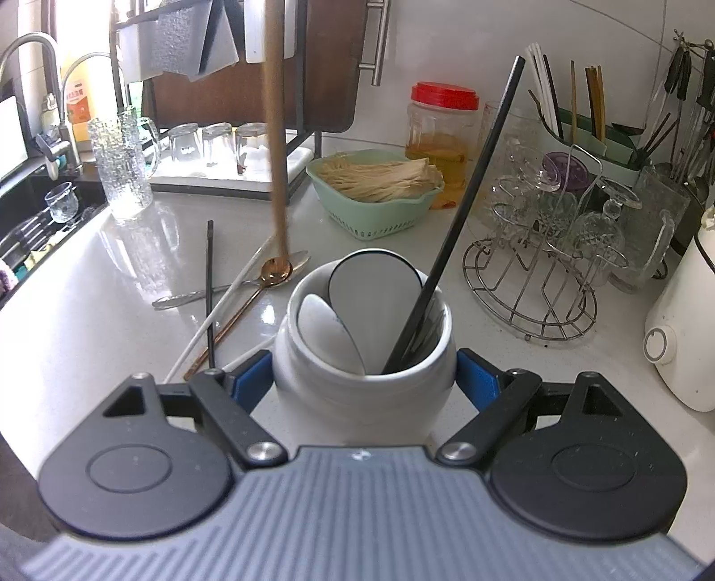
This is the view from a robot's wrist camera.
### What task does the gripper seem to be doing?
Gripping or moving a white pot

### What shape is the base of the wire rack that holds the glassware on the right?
Round

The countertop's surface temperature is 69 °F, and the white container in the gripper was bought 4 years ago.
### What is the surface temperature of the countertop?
The countertop's surface temperature is 69 °F.

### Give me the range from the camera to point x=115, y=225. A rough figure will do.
around 39 centimetres

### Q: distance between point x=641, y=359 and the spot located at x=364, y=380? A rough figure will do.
around 35 centimetres

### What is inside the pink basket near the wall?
The basket is green, holding pale noodle-like strands

